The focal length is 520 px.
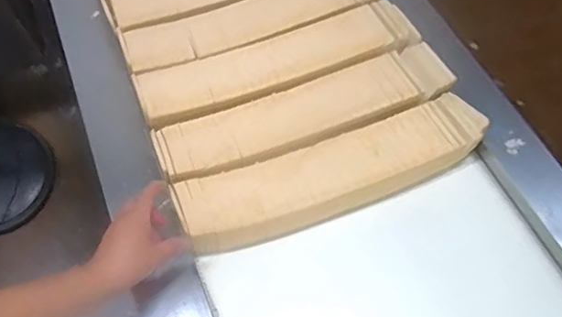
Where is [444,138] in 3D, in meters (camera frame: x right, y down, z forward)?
(0.192, -0.022, 0.661)

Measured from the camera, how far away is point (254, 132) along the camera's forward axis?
0.66 meters

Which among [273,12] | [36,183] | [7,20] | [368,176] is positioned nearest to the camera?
[368,176]

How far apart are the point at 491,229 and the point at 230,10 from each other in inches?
18.04

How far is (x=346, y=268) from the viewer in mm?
684

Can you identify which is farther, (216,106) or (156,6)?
(156,6)

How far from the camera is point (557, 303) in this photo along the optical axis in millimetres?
628

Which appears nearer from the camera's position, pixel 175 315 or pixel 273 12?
pixel 175 315

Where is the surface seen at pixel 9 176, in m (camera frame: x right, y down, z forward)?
(-0.903, 0.056, 1.624)

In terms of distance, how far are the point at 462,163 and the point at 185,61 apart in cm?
39.0

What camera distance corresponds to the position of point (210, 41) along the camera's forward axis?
0.73 m

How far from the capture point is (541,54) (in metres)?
2.24

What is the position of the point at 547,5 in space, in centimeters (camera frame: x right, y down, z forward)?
(102.4, -59.1, 226.0)

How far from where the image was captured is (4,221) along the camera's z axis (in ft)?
5.10

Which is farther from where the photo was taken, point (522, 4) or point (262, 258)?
point (522, 4)

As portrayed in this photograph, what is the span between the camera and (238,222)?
1.908 ft

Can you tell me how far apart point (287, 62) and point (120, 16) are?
0.26 meters

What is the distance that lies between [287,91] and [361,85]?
9.3 cm

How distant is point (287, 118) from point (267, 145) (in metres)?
0.05

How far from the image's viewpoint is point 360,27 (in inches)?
29.90

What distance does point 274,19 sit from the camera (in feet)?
2.49

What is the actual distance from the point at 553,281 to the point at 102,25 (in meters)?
0.71

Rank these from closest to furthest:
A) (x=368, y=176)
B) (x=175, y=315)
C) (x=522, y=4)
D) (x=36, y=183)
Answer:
(x=175, y=315)
(x=368, y=176)
(x=36, y=183)
(x=522, y=4)
